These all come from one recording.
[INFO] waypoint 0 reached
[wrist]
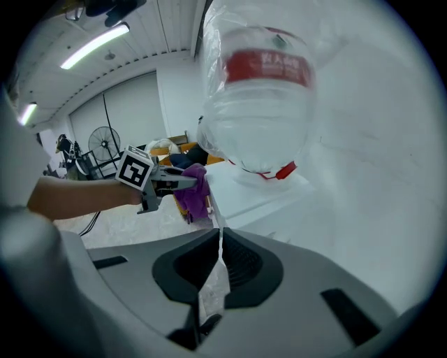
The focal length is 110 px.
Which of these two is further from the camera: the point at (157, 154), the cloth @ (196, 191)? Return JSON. {"value": "point at (157, 154)"}
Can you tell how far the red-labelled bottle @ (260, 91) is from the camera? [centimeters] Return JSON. {"value_cm": 13.4}
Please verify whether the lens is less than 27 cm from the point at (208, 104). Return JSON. {"value": true}
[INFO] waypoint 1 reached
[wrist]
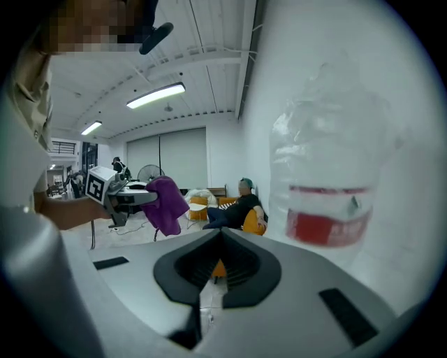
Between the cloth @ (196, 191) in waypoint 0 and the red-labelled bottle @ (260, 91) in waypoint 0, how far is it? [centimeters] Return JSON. {"value_cm": 27.7}
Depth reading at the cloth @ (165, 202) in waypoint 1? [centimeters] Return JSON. {"value_cm": 25.7}
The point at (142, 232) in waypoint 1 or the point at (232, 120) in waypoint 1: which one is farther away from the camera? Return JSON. {"value": "point at (232, 120) in waypoint 1"}
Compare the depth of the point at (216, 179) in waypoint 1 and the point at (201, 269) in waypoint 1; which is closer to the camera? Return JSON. {"value": "point at (201, 269) in waypoint 1"}
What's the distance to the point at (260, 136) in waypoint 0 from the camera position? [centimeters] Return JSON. {"value_cm": 17.6}
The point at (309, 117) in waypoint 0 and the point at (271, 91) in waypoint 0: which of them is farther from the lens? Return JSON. {"value": "point at (309, 117) in waypoint 0"}
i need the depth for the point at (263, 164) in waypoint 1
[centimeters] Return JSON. {"value_cm": 132.0}
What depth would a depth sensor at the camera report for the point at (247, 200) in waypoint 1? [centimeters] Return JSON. {"value_cm": 148.1}
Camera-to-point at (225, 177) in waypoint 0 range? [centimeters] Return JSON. {"value_cm": 30.7}
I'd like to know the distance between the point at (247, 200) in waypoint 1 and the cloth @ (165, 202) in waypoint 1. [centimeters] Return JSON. {"value_cm": 133.9}
